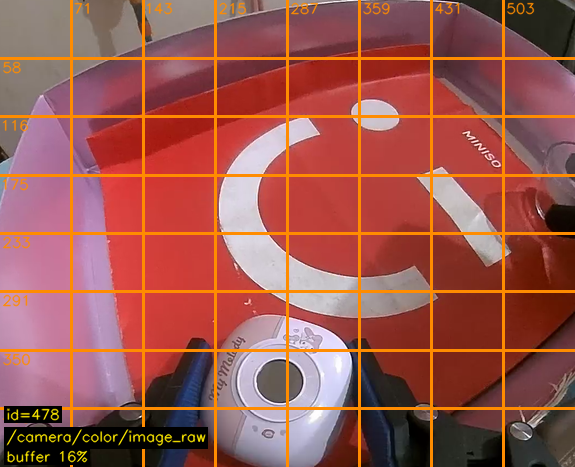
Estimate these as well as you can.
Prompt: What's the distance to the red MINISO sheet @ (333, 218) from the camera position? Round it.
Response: 16 centimeters.

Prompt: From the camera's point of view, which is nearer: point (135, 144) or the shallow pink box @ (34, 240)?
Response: The shallow pink box @ (34, 240).

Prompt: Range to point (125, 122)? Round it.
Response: 18 centimeters.

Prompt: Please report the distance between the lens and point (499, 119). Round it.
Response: 21 centimeters.

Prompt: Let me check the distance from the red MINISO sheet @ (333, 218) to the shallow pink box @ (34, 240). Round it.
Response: 14 centimeters.

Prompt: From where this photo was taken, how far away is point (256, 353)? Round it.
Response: 10 centimeters.

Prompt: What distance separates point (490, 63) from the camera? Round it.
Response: 21 centimeters.

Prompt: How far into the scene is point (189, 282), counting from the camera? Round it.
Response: 15 centimeters.

